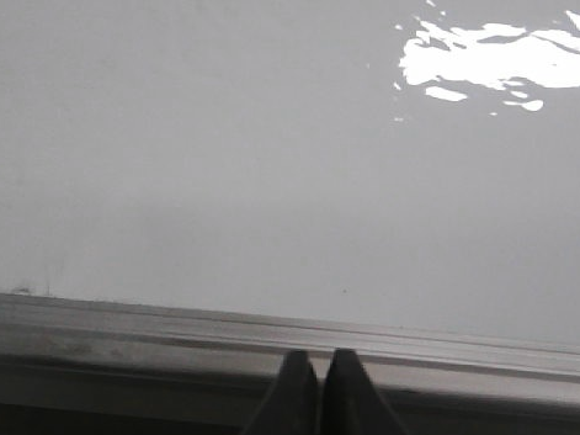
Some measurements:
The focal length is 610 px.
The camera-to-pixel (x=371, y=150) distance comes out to 199 millimetres.
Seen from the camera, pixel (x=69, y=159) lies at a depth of 209 millimetres.
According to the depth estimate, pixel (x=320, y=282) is 193 millimetres from the camera.
